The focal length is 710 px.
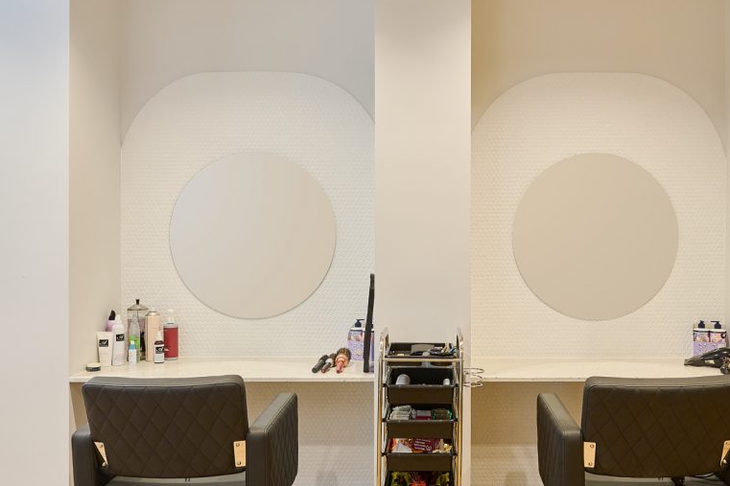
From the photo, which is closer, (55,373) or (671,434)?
(671,434)

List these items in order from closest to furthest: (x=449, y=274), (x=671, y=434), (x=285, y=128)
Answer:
(x=671, y=434), (x=449, y=274), (x=285, y=128)

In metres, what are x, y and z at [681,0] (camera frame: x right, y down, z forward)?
(1.53, -1.17, 3.37)

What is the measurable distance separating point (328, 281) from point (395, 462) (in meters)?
1.09

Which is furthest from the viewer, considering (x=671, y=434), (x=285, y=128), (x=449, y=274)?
(x=285, y=128)

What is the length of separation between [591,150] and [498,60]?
0.62 m

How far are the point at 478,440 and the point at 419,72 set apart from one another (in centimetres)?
175

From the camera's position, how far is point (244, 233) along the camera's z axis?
3.50 meters

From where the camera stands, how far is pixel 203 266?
11.5 feet

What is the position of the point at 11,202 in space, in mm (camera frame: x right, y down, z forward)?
(-1441, -161, 3056)

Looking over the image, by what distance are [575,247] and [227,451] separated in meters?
1.93

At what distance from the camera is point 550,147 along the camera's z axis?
3.41 metres

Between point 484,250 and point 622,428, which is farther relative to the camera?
point 484,250

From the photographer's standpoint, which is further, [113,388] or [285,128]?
[285,128]

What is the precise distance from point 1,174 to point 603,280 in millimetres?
2687

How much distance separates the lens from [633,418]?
6.94 ft

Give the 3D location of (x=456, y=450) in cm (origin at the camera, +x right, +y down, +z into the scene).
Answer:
(34, 76, 257)

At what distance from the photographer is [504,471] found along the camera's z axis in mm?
3381

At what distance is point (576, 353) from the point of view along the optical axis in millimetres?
3360

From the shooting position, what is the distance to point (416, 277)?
2.96 meters

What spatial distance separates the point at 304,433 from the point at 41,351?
1.21 meters

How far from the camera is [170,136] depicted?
3.55m

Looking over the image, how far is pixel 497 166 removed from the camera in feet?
11.2
